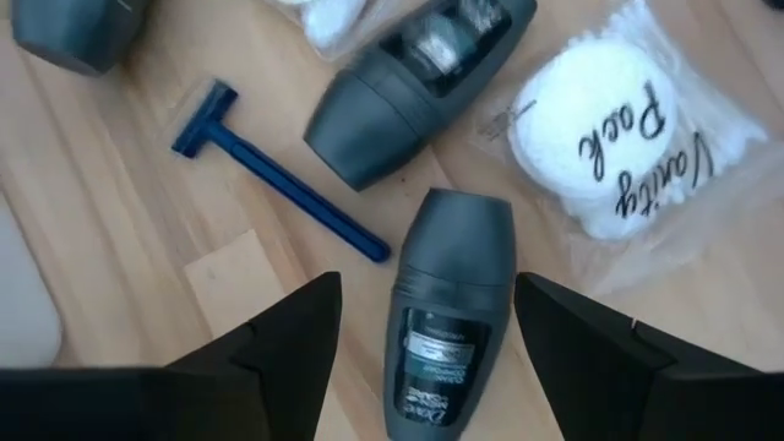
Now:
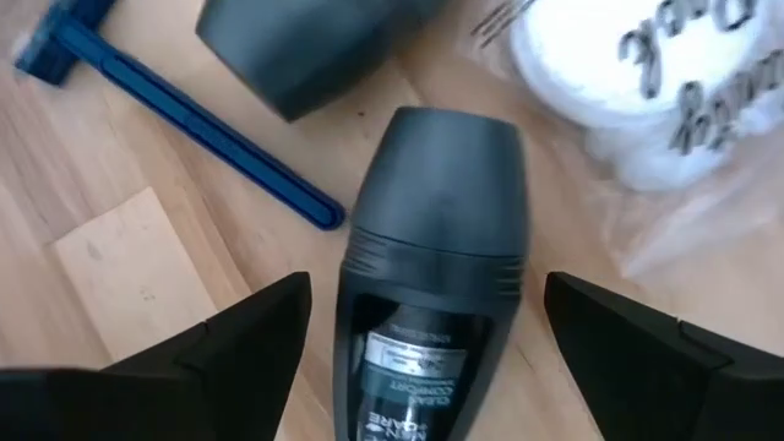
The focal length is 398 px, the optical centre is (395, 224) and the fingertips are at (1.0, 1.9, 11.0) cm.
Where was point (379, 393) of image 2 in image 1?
[415, 373]
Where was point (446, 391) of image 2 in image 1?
[461, 373]
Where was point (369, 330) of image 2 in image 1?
[411, 330]
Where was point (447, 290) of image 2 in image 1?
[462, 305]
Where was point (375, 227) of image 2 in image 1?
[415, 264]
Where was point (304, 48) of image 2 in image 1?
[372, 151]
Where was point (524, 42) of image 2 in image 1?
[516, 140]
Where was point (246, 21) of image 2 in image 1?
[335, 133]
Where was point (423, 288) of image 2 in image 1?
[446, 304]
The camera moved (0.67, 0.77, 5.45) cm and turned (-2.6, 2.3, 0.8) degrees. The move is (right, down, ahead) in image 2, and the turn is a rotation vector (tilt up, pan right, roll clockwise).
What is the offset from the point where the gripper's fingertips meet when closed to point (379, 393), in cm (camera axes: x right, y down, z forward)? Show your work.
Match in image 1: (415, 373)
Lens distortion: small
With the camera's turn undone = (415, 373) rotated by (2.6, -2.3, -0.8) degrees = (401, 352)
Parallax in y = 352 - 393 = -41 px
Pixels from centre = 352 - 224 = 128 px
Depth = (focal length * move down - pixels from centre * move ahead) / parallax = (398 * 0.77 - 128 * 5.45) / (-41) = (306.46 - 697.6) / (-41) = -391.14 / (-41) = 9.5 cm
Right of the camera = (x - centre x) * depth / focal length = (379 - 395) * 9.5 / 398 = -0.4 cm
Down from the camera = (y - centre y) * depth / focal length = (393 - 224) * 9.5 / 398 = 4.0 cm
From the fingertips = (right, down, depth) - fingertips = (-0.4, 4.0, 9.5) - (1.0, 1.9, 11.0) = (-1.4, 2.1, -1.5) cm
Between the fingers? maybe
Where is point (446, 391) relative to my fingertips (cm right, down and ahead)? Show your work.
Match in image 1: (461, 373)
Lens distortion: small
With the camera's turn undone = (461, 373) rotated by (2.6, -2.3, -0.8) degrees = (446, 351)
Parallax in y = 351 - 391 = -40 px
Pixels from centre = 351 - 224 = 127 px
Depth = (focal length * move down - pixels from centre * move ahead) / parallax = (398 * 0.77 - 127 * 5.45) / (-40) = (306.46 - 692.15) / (-40) = -385.69 / (-40) = 9.6 cm
Right of the camera = (x - centre x) * depth / focal length = (446 - 395) * 9.6 / 398 = 1.2 cm
Down from the camera = (y - centre y) * depth / focal length = (391 - 224) * 9.6 / 398 = 4.0 cm
From the fingertips = (right, down, depth) - fingertips = (1.2, 4.0, 9.6) - (1.0, 1.9, 11.0) = (0.2, 2.1, -1.4) cm
Between the fingers? maybe
